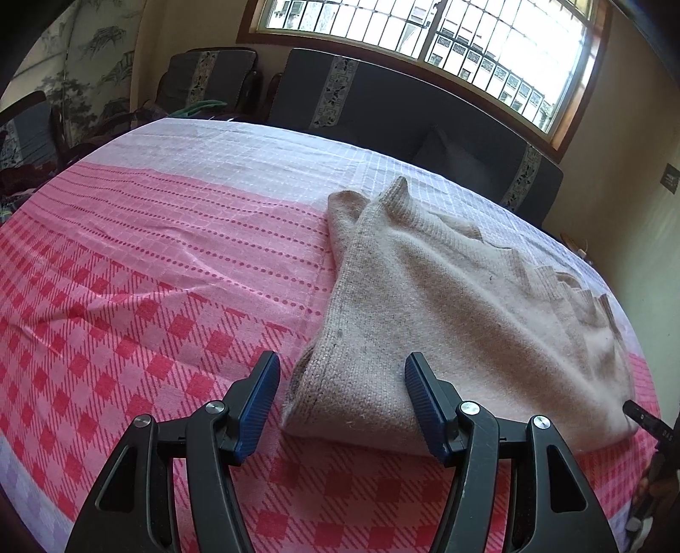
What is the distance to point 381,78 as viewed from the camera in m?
0.852

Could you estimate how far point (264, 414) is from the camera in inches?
3.52

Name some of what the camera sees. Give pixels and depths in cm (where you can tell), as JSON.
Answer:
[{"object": "beige knitted sweater", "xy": [446, 306], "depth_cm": 15.0}, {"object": "dark sofa", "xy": [404, 114], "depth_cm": 92.6}, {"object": "barred window", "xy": [425, 30]}, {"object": "dark chair", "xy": [208, 77]}, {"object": "pink checked cloth", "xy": [148, 277], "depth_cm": 13.3}]

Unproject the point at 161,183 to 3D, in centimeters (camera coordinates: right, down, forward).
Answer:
(-18.2, -10.7, 20.4)

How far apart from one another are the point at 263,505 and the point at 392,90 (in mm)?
1260

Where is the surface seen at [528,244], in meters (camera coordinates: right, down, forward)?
(0.323, -0.076, 0.364)

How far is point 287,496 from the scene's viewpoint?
0.083 m

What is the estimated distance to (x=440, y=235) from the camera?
204mm

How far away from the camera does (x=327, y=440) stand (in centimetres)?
10.5

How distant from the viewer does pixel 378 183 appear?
12.38 inches

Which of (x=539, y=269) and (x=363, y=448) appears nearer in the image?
(x=363, y=448)

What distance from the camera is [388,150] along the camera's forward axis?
1022 mm

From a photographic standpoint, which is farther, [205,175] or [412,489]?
[205,175]

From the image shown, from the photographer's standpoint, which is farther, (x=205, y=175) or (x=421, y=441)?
(x=205, y=175)

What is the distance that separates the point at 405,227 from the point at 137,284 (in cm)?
19.6

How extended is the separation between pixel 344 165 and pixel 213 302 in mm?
269

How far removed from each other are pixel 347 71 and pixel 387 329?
3.943 ft

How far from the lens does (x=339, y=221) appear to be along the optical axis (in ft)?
0.627
